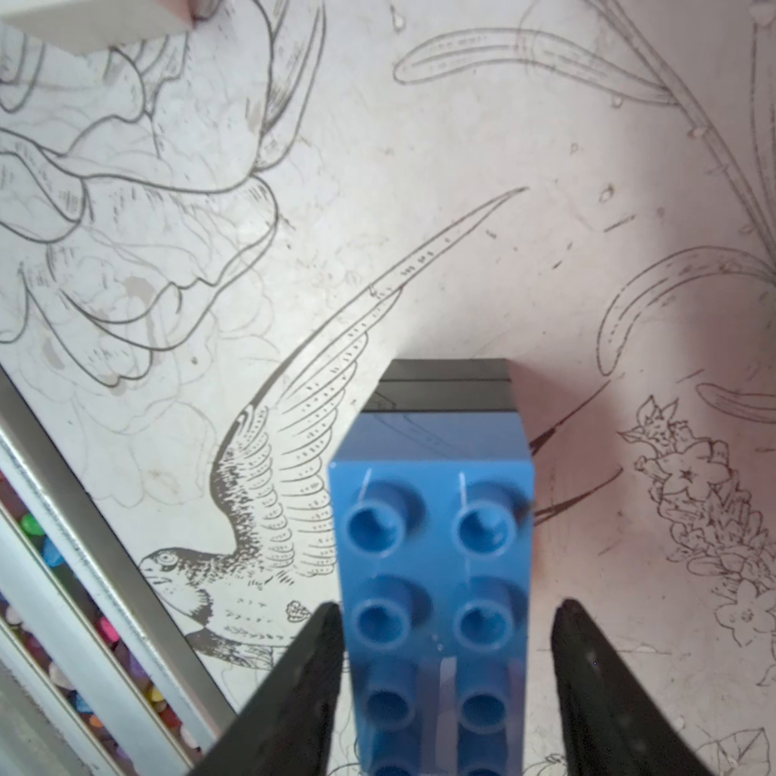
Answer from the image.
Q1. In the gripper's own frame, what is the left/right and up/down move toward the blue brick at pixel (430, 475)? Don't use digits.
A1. left by zero inches, up by two inches

